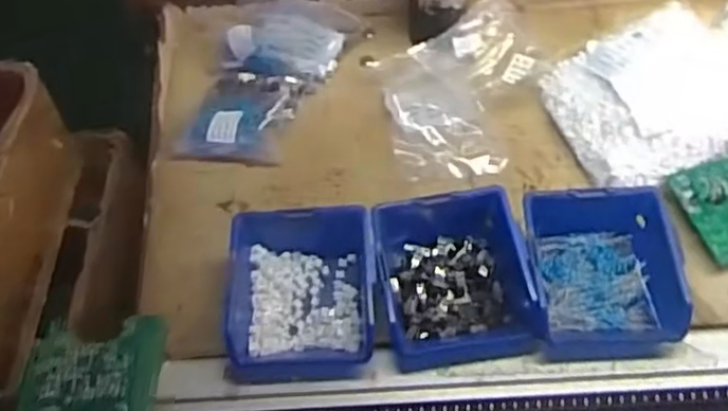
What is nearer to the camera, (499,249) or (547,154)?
(499,249)

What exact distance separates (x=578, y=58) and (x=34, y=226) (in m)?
0.573

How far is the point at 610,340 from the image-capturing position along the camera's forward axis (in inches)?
24.31

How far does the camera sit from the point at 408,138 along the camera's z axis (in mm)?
736

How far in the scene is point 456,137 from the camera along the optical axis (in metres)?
0.743

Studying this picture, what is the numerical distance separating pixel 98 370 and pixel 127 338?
3.6 centimetres

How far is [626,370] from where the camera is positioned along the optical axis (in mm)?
603

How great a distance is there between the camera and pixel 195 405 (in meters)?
0.621

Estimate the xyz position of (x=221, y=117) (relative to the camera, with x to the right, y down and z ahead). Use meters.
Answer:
(-0.143, -0.089, 0.755)

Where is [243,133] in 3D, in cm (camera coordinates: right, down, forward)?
(-11.9, -7.1, 74.6)

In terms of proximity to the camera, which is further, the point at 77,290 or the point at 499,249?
the point at 77,290

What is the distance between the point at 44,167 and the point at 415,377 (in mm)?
423

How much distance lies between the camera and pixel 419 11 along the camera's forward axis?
2.536ft

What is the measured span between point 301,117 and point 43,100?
0.253 metres

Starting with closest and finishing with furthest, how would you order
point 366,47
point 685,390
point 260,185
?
point 685,390, point 260,185, point 366,47

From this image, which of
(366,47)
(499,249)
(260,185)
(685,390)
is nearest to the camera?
(685,390)

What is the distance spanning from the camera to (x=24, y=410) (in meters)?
0.597

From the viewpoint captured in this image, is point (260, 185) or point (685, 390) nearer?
point (685, 390)

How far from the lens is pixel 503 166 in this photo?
0.732m

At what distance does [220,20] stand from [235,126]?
0.152 metres

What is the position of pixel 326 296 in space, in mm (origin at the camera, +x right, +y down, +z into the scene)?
(-33, 80, 667)

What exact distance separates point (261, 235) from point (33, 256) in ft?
0.784

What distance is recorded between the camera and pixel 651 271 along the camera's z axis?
2.109ft
